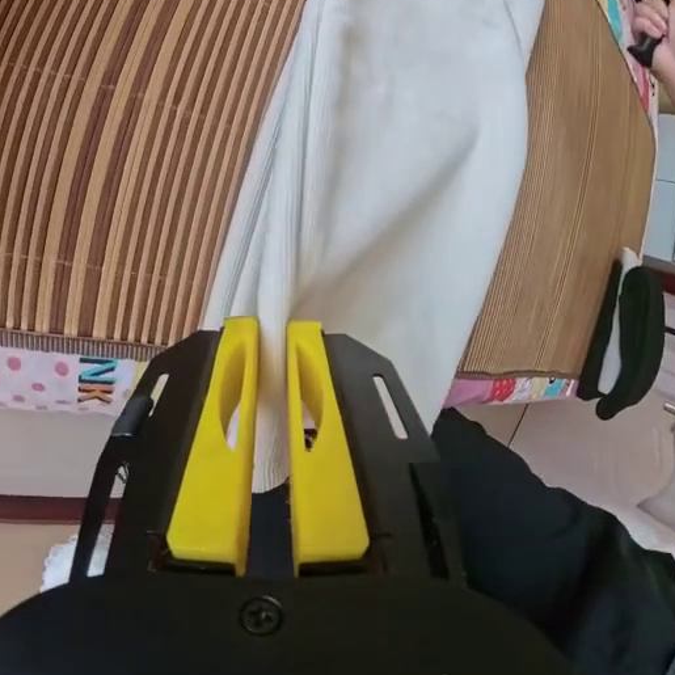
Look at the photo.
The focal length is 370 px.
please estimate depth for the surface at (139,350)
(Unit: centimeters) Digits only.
24
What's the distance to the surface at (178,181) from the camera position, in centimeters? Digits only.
22
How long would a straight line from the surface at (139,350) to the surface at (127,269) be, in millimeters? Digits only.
61
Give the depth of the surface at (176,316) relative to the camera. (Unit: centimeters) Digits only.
25
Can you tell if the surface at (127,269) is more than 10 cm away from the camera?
yes
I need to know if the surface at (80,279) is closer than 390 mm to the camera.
yes
